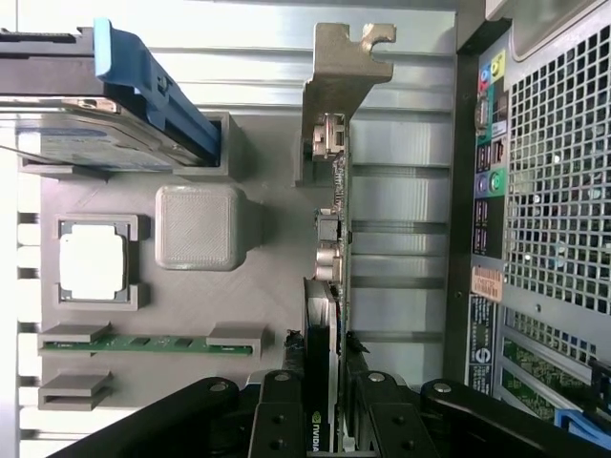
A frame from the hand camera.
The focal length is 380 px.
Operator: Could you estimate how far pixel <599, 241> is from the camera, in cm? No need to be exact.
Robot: about 14 cm
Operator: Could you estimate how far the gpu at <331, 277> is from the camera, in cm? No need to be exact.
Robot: about 15 cm
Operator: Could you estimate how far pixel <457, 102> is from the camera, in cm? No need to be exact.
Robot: about 25 cm
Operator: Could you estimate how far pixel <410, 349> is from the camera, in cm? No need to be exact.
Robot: about 27 cm
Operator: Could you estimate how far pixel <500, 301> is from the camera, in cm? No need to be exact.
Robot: about 21 cm
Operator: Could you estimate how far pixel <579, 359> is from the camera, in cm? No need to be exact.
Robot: about 16 cm
